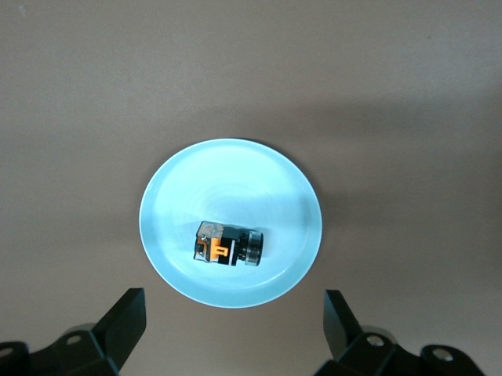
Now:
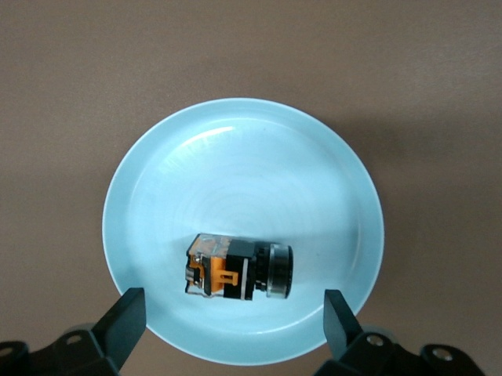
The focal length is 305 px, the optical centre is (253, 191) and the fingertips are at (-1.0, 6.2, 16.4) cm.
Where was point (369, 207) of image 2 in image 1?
[314, 210]
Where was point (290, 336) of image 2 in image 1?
[259, 291]
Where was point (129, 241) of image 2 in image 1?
[156, 224]
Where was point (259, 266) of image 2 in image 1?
[241, 245]
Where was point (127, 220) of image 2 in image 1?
[155, 211]
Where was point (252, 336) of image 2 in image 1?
[235, 290]
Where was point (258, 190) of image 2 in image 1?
[244, 195]
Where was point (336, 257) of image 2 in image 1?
[292, 240]
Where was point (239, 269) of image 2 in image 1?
[229, 246]
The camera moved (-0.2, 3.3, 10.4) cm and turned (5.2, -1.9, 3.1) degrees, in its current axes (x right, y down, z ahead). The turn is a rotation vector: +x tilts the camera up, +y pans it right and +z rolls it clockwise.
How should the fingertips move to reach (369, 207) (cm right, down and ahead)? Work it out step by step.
Same point in image 1: (314, 210)
Lens distortion: small
Without the rotation = (314, 210) rotated by (-5.2, 1.9, -3.1) degrees = (327, 235)
Parallax in x = 327 - 369 = -42 px
Pixels from centre = 327 - 253 = 74 px
Depth = (focal length * move right - pixels from centre * move ahead) / parallax = (305 * (-0.2) - 74 * 10.4) / (-42) = (-61 - 769.6) / (-42) = -830.6 / (-42) = 19.8 cm
Right of the camera = (x - centre x) * depth / focal length = (369 - 253) * 19.8 / 305 = 7.5 cm
Down from the camera = (y - centre y) * depth / focal length = (207 - 191) * 19.8 / 305 = 1.0 cm
From the fingertips = (right, down, depth) - fingertips = (7.5, 1.0, 19.8) - (-1.0, 6.2, 16.4) = (8.5, -5.2, 3.4) cm
Would the fingertips close on that exact spot? no
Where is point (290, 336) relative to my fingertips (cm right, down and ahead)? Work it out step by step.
Same point in image 1: (259, 291)
Lens distortion: small
Without the rotation = (259, 291) rotated by (-5.2, 1.9, -3.1) degrees = (276, 322)
Parallax in x = 276 - 290 = -14 px
Pixels from centre = 276 - 253 = 23 px
Depth = (focal length * move right - pixels from centre * move ahead) / parallax = (305 * (-0.2) - 23 * 10.4) / (-14) = (-61 - 239.2) / (-14) = -300.2 / (-14) = 21.4 cm
Right of the camera = (x - centre x) * depth / focal length = (290 - 253) * 21.4 / 305 = 2.6 cm
Down from the camera = (y - centre y) * depth / focal length = (336 - 191) * 21.4 / 305 = 10.2 cm
From the fingertips = (right, down, depth) - fingertips = (2.6, 10.2, 21.4) - (-1.0, 6.2, 16.4) = (3.6, 4.0, 5.0) cm
Would the fingertips close on that exact spot? no
